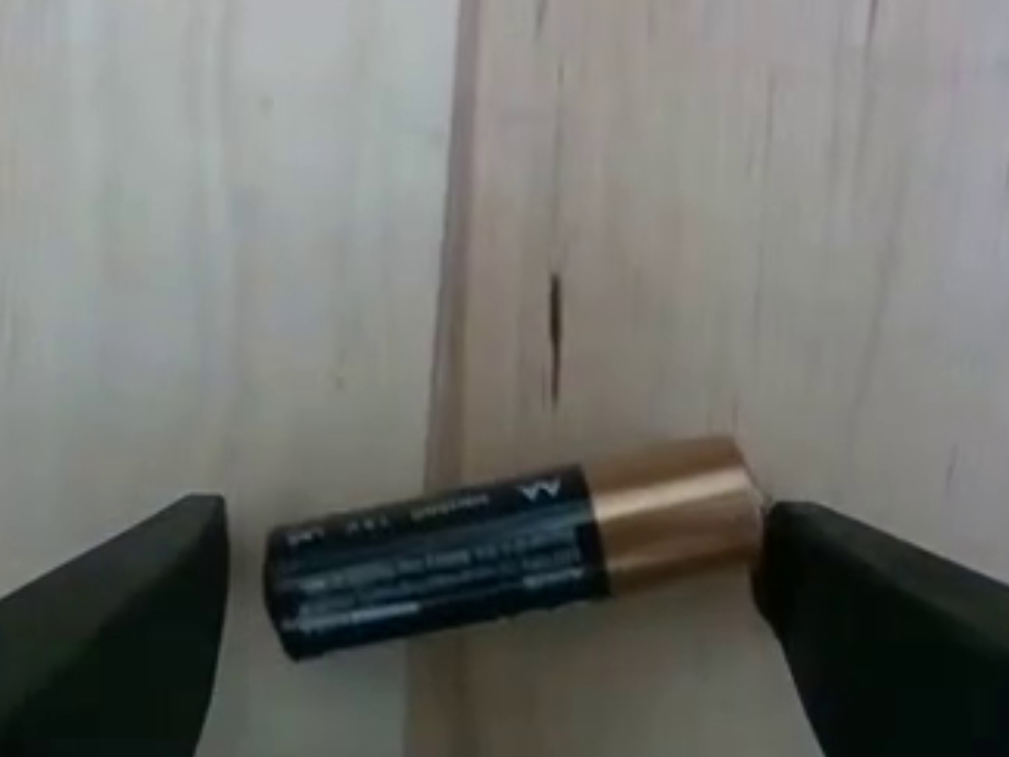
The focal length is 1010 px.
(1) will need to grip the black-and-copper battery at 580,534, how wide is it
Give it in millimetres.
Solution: Around 12 millimetres, I'd say.
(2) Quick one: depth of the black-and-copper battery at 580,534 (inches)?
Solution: About 3.8 inches from the camera.
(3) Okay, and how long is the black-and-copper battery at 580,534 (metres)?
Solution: I'd say 0.049 metres.
